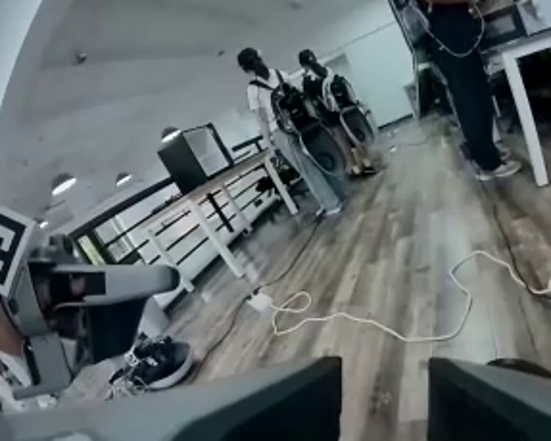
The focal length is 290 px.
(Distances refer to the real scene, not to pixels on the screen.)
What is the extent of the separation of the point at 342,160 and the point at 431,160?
898mm

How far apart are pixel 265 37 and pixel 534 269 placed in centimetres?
690.3

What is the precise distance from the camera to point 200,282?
2.95m

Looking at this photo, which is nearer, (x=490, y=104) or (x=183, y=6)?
(x=490, y=104)

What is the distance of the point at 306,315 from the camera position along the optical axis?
55.40 inches

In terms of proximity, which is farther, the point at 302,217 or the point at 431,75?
the point at 302,217

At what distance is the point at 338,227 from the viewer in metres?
2.22

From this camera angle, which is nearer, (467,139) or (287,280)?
(467,139)

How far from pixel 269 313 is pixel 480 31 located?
2027mm

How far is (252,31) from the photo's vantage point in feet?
19.77

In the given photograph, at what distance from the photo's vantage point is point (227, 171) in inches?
104.99

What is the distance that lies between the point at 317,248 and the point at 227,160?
1.46 metres

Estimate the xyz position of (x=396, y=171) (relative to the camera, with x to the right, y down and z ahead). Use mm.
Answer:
(1207, -510, 2734)

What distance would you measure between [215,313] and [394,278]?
4.359 ft

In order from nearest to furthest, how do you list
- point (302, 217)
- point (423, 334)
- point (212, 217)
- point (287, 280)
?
point (423, 334), point (287, 280), point (302, 217), point (212, 217)

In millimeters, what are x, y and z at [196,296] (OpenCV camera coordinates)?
(-716, 665, 2663)

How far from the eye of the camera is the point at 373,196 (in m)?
2.42

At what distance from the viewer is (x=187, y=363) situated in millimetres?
1540

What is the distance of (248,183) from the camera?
4.26 meters

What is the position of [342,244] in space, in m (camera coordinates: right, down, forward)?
(0.440, 0.164, 1.903)

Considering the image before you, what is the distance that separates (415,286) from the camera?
1.09 meters

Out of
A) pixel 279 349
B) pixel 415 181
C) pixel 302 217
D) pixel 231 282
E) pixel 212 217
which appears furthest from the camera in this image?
pixel 212 217

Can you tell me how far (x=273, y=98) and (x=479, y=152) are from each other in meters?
1.64
